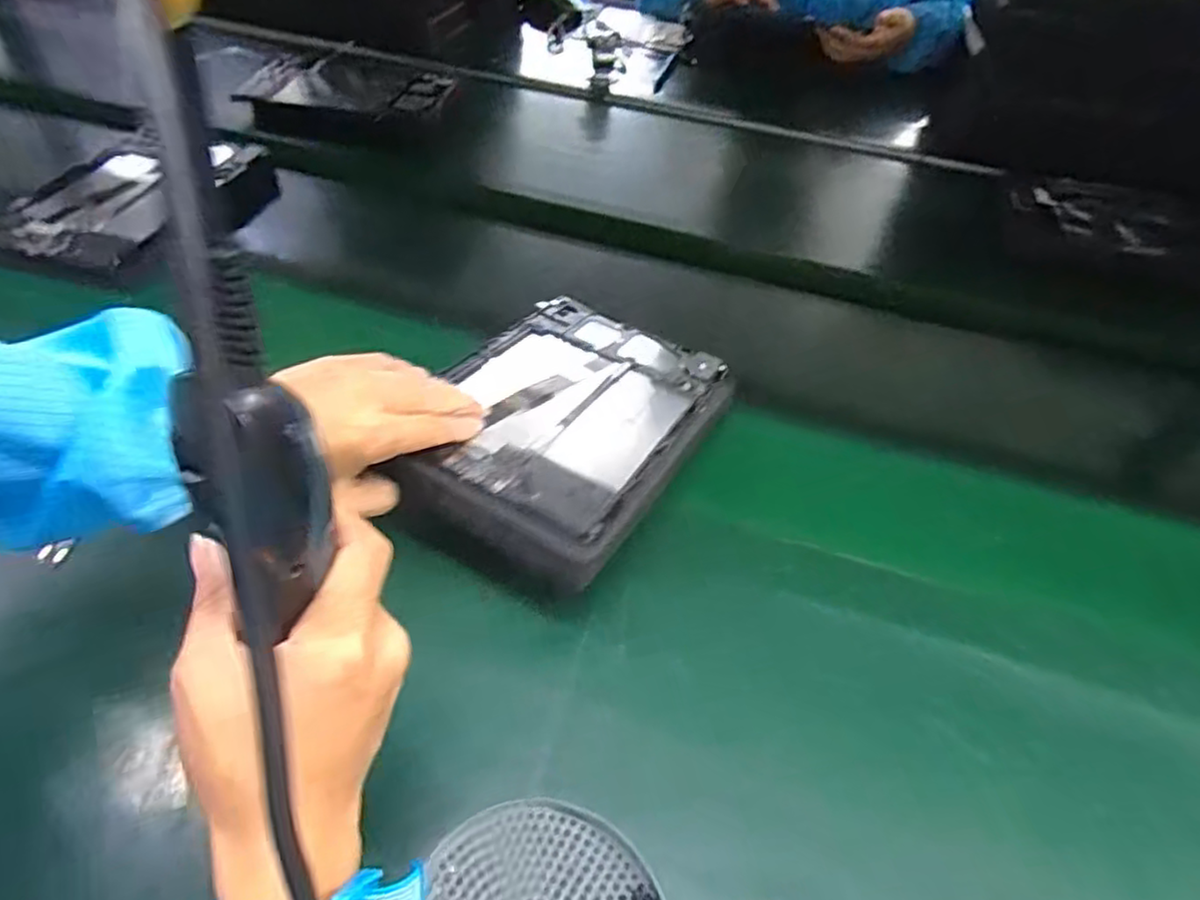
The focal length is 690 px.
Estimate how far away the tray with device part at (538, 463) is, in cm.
45.8
